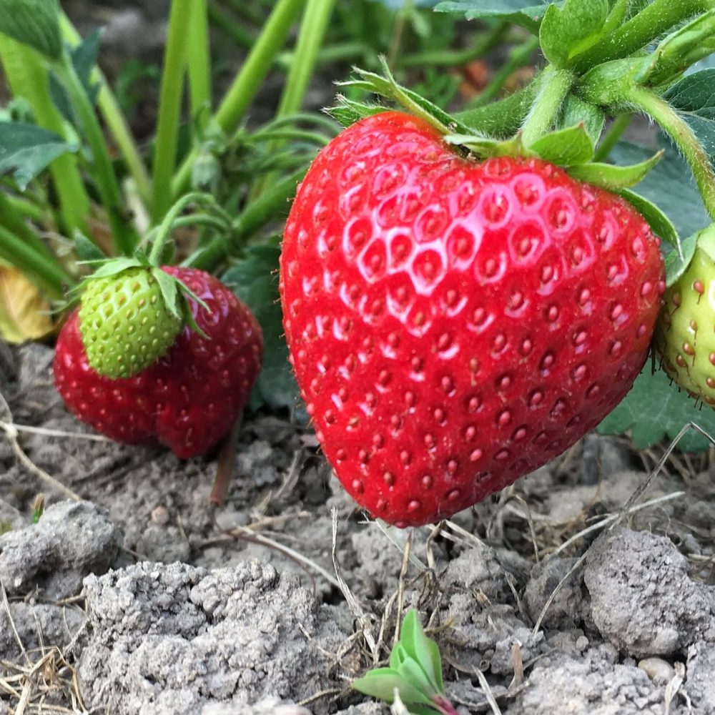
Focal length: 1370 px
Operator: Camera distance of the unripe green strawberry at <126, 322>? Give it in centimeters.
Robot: 17.1 cm.
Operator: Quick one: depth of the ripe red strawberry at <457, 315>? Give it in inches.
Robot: 5.6 in.
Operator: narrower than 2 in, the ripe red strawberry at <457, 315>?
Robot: Yep.
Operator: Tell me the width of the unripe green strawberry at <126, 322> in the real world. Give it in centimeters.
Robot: 1.4 cm.
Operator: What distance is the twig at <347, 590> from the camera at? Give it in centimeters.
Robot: 15.6 cm.
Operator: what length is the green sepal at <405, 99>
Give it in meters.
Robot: 0.014 m.
